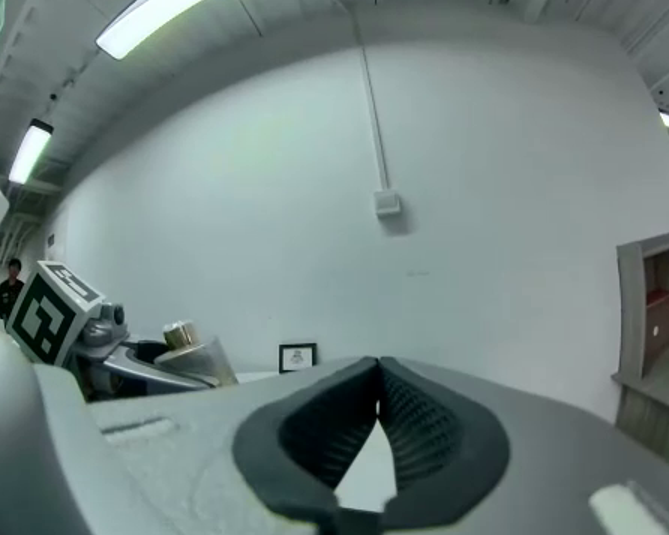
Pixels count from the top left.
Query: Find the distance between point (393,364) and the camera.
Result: approximately 10.6cm
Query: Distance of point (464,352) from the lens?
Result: approximately 71.7cm
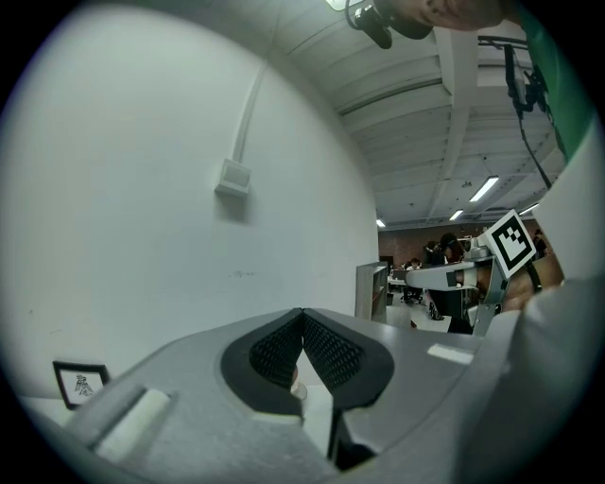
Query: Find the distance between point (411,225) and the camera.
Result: approximately 491.4cm
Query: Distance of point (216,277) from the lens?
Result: approximately 33.6cm
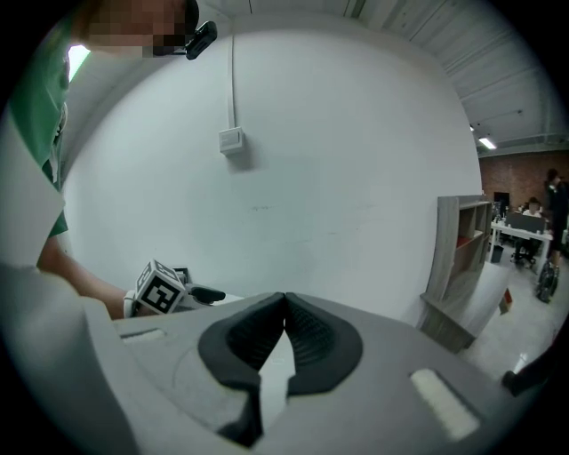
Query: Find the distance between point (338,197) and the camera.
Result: approximately 49.9cm
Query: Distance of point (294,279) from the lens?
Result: approximately 54.3cm
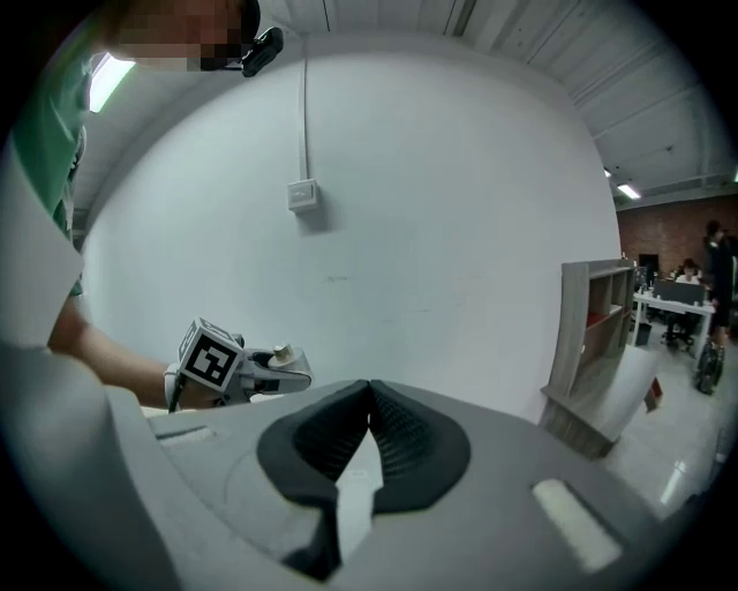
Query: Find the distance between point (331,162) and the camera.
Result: approximately 48.2cm
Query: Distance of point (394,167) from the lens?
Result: approximately 48.9cm
